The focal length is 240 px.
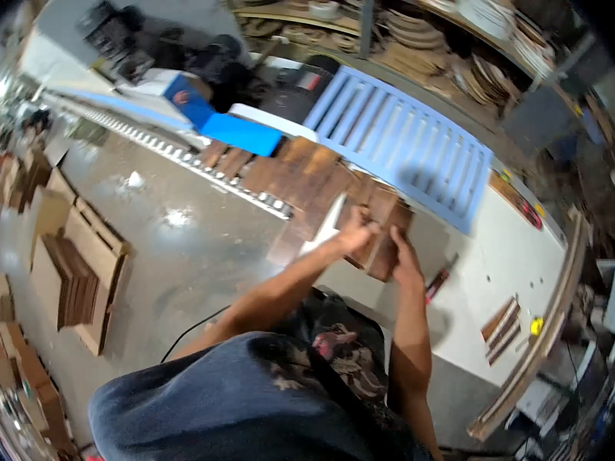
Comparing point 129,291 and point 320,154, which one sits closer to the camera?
point 320,154

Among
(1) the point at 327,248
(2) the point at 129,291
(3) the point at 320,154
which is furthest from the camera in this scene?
(2) the point at 129,291

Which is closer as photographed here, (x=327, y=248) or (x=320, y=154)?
(x=327, y=248)

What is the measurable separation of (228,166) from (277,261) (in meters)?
0.32

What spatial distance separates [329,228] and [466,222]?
0.44 m

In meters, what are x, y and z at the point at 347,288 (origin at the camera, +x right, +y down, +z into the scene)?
(0.109, 0.157, 0.629)

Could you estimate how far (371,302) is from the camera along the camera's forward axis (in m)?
0.63

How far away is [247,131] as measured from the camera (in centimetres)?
58.4

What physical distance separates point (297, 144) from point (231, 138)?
0.18 metres

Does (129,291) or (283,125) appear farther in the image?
(129,291)

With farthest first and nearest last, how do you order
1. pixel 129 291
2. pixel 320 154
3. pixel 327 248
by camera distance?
pixel 129 291
pixel 320 154
pixel 327 248

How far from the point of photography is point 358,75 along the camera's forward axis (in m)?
0.66

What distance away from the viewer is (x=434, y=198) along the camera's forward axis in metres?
0.63

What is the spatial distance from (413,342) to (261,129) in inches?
24.08

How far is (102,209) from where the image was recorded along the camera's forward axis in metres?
1.88

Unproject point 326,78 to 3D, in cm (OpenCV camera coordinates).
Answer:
(7.6, -55.9, 73.7)

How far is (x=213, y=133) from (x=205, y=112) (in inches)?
3.04

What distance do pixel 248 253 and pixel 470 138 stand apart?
1.36 metres

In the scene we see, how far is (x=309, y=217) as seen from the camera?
618mm

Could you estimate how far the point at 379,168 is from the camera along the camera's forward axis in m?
0.66

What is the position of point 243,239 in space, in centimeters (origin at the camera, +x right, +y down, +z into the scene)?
(-41.8, 5.8, 150.9)

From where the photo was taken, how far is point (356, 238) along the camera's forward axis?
1.541ft

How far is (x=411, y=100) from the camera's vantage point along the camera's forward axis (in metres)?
0.66
